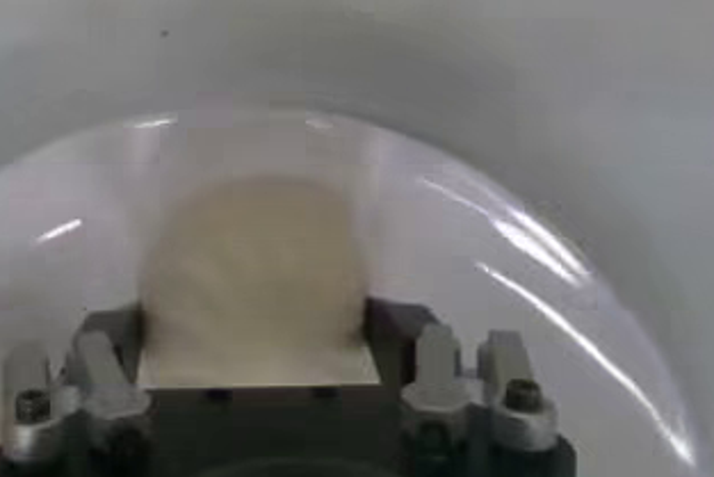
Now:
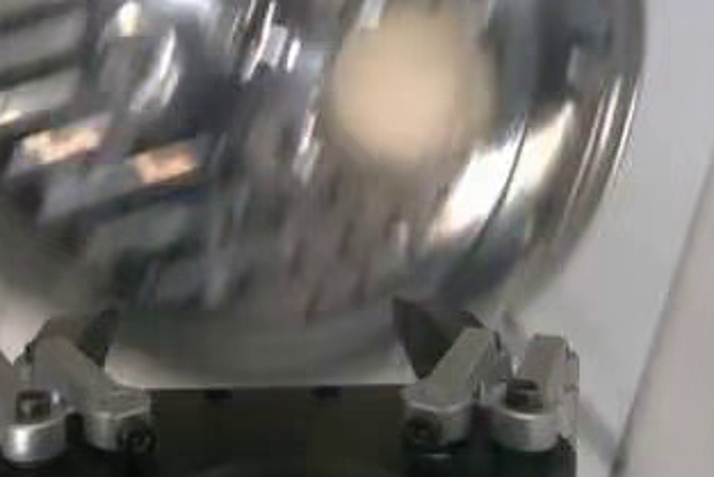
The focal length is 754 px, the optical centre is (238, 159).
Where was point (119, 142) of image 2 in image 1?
out of view
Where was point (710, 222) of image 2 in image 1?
out of view
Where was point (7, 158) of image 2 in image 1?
out of view
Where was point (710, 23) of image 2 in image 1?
out of view
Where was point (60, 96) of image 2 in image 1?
out of view
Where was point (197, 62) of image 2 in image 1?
out of view
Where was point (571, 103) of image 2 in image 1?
out of view
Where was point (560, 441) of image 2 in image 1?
on the gripper
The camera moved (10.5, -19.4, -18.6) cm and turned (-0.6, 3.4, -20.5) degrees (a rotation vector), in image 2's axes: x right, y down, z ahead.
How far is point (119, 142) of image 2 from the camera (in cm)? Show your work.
Match in image 1: out of view, so can't triangulate
Estimated depth: about 33.8 cm
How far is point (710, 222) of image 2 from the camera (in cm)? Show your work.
Match in image 1: out of view, so can't triangulate
Estimated depth: about 53.8 cm
